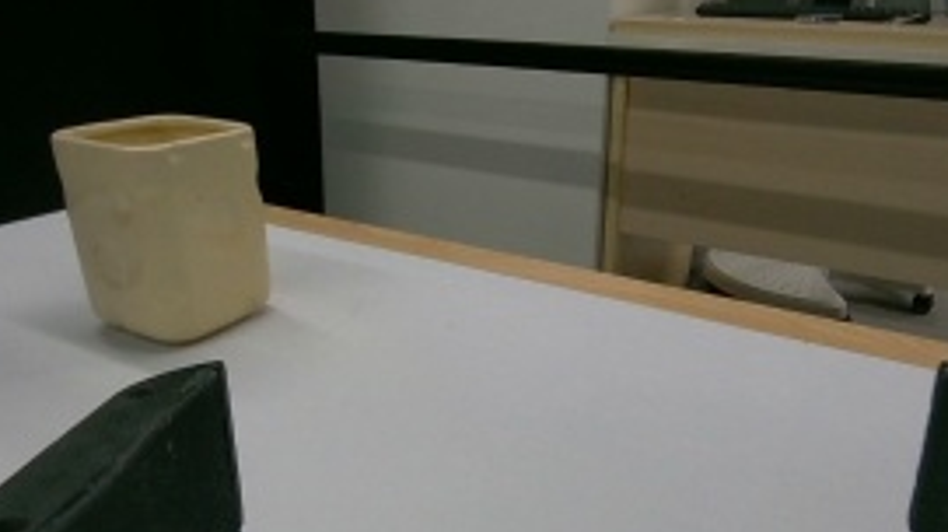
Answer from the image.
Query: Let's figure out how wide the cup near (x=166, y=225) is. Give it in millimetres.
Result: 100 mm
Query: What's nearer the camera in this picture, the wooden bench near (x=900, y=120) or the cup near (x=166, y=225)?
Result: the cup
